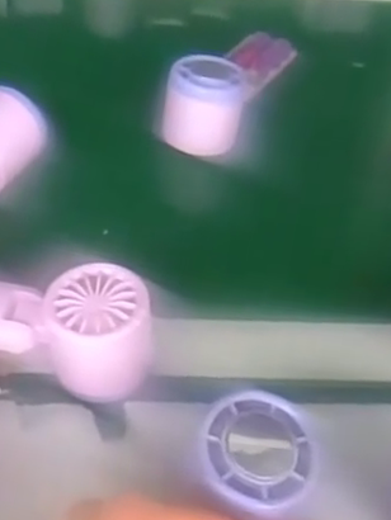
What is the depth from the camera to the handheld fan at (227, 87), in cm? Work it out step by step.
Edges: (260, 32), (177, 150)
Actual size parallel to the image plane ≈ 11.1 cm
Apparent size = √((260 - 177)² + (150 - 32)²) = 144 px
Focal length ≈ 790 px
Distance from the camera = focal length × actual size / apparent size = 790 × 11.1 / 144 = 60.9 cm
